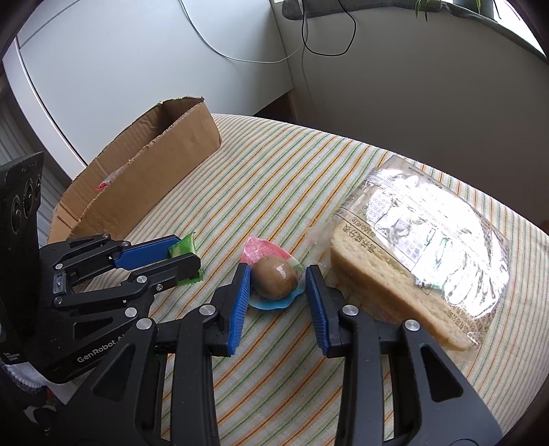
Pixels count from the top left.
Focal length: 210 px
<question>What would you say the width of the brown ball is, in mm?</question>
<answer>approx. 24 mm</answer>
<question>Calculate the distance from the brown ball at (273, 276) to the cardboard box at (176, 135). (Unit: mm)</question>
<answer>approx. 167 mm</answer>
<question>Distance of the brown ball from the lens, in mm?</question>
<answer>approx. 115 mm</answer>
